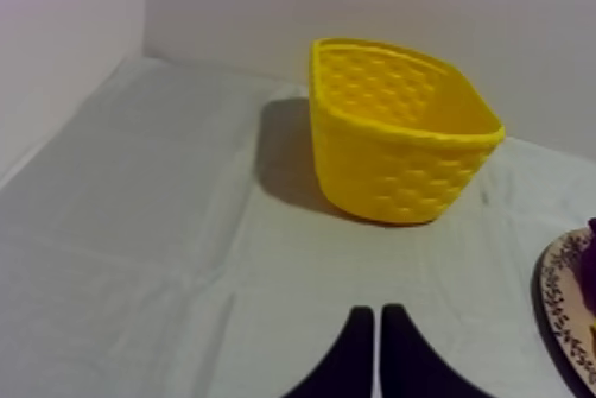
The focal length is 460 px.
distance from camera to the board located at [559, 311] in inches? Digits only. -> 16.0
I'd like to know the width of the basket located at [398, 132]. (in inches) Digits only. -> 7.1
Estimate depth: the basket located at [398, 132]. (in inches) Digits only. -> 14.8
